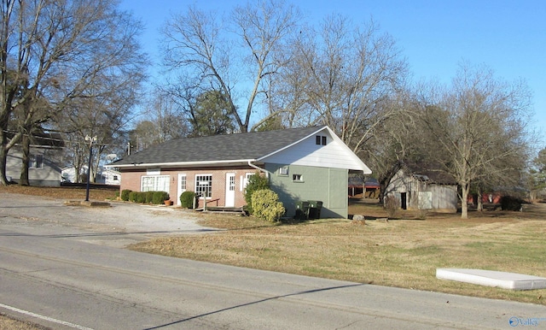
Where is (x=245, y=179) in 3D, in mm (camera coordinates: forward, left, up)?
(29250, 1537, -828)

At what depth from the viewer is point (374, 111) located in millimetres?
42094

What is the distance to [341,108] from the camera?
42.3 metres

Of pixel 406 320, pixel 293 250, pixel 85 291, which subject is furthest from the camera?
pixel 293 250

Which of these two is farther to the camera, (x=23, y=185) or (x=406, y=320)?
(x=23, y=185)

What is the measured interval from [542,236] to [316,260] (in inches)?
622

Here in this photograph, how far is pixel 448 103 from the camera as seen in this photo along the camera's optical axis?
39594mm

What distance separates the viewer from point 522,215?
4972cm

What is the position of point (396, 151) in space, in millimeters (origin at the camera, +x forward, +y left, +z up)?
(48875, -11422, 1225)

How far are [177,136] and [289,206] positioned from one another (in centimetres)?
3729

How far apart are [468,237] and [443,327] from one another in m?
18.1

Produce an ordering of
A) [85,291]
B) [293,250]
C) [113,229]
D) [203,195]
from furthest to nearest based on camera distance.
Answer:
[203,195] → [113,229] → [293,250] → [85,291]

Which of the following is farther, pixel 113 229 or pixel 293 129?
pixel 293 129

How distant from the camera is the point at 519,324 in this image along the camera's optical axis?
7.44 meters

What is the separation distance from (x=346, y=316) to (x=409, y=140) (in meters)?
36.7

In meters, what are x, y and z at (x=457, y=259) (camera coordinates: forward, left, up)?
(16.05, -5.62, -2.87)

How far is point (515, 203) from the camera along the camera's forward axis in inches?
2249

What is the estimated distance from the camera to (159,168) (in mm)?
34375

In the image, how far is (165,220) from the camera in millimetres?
24469

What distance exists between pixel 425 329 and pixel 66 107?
35.7 metres

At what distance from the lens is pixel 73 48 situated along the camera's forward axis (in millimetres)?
37000

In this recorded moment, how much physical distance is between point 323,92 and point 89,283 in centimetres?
3398

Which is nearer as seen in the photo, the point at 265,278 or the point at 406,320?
the point at 406,320
